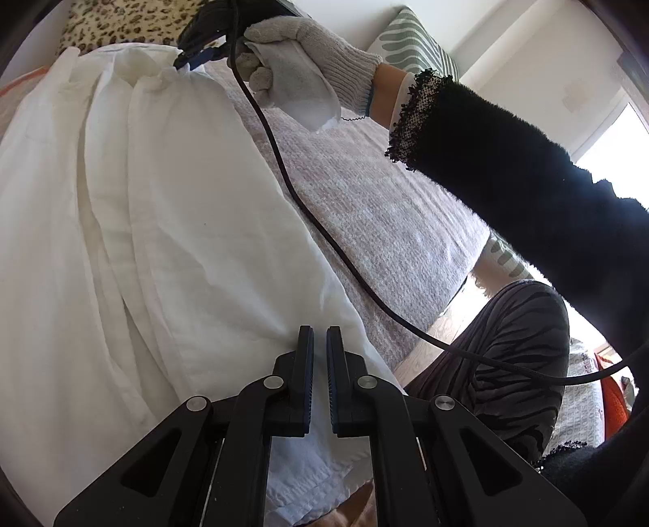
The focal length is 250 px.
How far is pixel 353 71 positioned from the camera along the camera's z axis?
15.8 centimetres

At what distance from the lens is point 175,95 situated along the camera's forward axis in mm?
160

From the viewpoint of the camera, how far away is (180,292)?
9.7 cm

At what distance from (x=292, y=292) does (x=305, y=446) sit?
0.251 feet

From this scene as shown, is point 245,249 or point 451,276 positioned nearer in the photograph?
point 245,249

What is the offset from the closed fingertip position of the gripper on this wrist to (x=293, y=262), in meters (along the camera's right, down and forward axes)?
(-0.014, -0.038, 0.002)

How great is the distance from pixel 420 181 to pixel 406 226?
17.2 centimetres

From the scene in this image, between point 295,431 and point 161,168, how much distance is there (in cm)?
15.4

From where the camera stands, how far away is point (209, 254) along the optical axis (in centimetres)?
11.3

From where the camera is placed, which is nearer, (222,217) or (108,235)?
(108,235)

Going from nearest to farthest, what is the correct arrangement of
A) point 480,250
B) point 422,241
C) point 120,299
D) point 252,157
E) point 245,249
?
1. point 120,299
2. point 245,249
3. point 252,157
4. point 422,241
5. point 480,250

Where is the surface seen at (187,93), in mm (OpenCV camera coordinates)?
(-127, -169, 168)

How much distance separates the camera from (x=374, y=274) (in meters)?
0.183

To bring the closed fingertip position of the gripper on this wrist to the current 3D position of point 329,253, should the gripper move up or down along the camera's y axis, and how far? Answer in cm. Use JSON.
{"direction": "up", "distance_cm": 4.5}

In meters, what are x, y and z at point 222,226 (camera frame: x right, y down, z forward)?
(-0.052, -0.023, 0.125)

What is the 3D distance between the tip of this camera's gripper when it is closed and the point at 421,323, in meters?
0.099

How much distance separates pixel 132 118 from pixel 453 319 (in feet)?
3.648

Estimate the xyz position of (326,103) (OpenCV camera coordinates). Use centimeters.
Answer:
(0.5, -13.2, 16.7)

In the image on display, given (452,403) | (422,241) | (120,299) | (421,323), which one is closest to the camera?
(452,403)

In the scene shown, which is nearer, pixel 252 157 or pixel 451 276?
pixel 252 157

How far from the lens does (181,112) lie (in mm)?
153

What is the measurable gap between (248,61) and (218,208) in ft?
0.522

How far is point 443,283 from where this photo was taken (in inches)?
9.33

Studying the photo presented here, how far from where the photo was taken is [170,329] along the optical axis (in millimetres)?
87

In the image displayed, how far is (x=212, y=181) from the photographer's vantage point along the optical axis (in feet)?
0.443

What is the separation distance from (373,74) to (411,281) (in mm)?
184

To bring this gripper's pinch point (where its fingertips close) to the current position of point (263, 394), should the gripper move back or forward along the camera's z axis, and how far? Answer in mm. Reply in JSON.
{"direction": "back", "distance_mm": 59}
